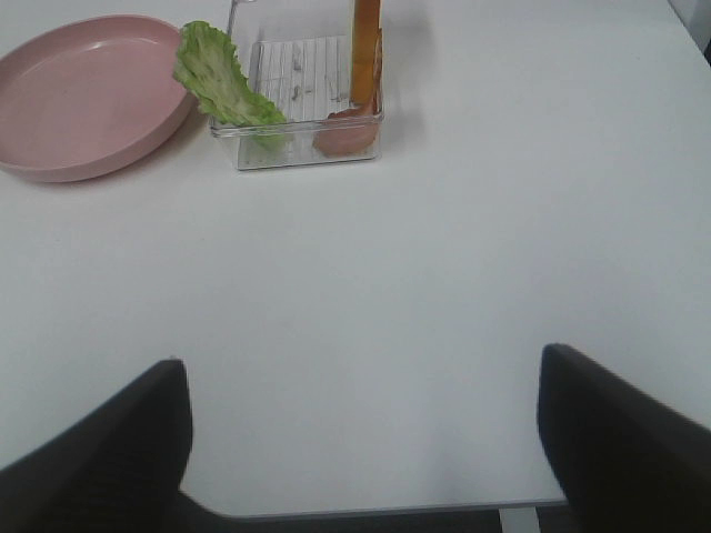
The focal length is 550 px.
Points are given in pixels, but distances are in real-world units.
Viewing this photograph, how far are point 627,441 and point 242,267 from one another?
33.8 cm

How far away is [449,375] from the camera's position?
0.340 meters

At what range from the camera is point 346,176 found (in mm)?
441

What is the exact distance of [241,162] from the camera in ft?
1.475

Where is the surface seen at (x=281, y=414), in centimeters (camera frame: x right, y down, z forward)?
(-4.5, 10.1, 33.7)

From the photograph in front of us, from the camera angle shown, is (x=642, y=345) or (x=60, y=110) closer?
(x=642, y=345)

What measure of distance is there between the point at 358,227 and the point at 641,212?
0.655 ft

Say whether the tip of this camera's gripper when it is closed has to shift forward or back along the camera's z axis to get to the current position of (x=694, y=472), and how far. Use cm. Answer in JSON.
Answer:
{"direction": "back", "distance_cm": 4.9}

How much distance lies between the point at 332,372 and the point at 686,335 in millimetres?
216

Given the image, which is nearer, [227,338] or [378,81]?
[227,338]

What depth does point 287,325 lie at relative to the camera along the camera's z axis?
0.370 meters

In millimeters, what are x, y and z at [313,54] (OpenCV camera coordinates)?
(-40, -184, 534)

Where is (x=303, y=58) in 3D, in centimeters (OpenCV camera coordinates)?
(-5.0, -18.1, 53.4)

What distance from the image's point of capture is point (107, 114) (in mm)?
505

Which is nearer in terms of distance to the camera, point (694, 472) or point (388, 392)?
point (694, 472)

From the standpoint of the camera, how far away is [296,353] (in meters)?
0.358

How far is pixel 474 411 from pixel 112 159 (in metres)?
0.334

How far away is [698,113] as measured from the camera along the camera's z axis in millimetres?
441

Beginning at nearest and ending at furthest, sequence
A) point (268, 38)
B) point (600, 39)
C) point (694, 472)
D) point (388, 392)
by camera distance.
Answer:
1. point (694, 472)
2. point (388, 392)
3. point (600, 39)
4. point (268, 38)

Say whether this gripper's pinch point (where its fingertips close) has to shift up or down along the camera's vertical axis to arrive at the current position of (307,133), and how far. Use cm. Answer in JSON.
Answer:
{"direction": "up", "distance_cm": 11.7}

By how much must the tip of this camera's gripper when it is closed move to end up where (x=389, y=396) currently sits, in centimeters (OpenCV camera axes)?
(2.0, 5.9, 21.6)

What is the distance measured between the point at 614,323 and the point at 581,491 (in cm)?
27.3

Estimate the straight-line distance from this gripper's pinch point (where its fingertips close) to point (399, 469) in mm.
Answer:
215

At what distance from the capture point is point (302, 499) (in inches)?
12.19

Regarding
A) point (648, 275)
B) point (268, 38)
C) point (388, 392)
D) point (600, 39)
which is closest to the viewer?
point (388, 392)

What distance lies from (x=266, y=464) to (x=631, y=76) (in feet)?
1.375

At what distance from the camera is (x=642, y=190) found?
40.5 cm
